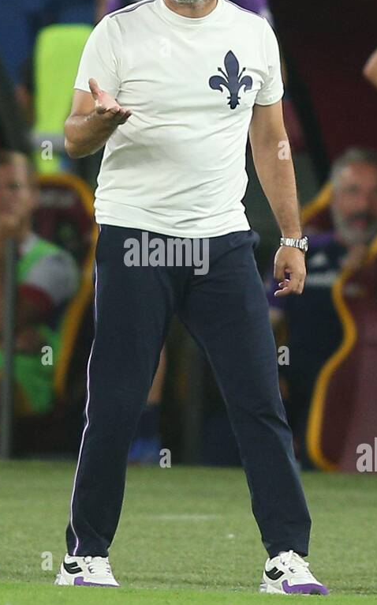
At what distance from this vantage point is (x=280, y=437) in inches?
228

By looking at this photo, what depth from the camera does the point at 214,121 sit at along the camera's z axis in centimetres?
576

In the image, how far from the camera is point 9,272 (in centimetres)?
1100

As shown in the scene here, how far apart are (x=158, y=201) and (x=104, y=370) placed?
17.8 inches

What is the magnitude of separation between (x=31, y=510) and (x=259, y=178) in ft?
8.94

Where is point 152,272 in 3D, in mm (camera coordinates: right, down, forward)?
(-91, -77, 5757)

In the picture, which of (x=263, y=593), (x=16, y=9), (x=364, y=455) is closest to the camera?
(x=263, y=593)

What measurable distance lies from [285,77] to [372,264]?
1145mm

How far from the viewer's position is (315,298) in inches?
418

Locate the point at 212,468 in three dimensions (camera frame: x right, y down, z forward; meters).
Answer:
(0.11, 0.77, 10.64)

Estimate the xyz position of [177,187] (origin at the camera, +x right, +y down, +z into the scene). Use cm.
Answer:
(-3, -29, 574)

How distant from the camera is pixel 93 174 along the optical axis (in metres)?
11.7

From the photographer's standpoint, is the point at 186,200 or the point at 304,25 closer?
the point at 186,200

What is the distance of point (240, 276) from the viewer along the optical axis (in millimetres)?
5814

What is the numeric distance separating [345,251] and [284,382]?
0.67 m

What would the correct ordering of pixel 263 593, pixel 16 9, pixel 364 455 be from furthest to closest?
1. pixel 16 9
2. pixel 364 455
3. pixel 263 593

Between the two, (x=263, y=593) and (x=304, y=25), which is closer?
(x=263, y=593)

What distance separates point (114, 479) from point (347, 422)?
477 centimetres

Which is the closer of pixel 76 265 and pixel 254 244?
pixel 254 244

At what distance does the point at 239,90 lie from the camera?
227 inches

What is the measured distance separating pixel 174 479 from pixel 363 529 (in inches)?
85.3

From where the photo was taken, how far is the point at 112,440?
577 centimetres

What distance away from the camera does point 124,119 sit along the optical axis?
5411mm
